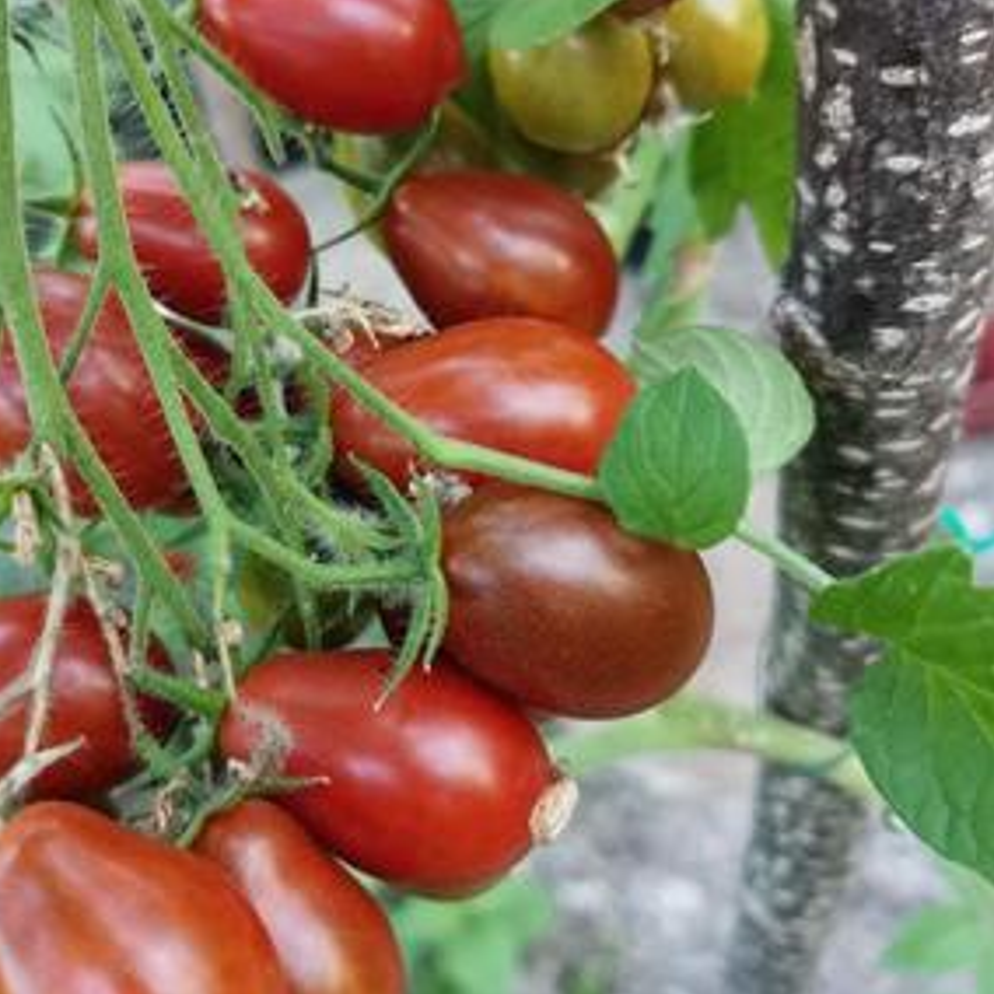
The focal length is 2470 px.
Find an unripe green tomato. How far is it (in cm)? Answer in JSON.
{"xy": [579, 85], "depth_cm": 46.5}
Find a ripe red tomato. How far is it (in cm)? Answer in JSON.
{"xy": [397, 764], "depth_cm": 38.7}
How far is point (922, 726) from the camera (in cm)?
40.0
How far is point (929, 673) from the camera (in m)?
0.399
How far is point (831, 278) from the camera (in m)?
0.462
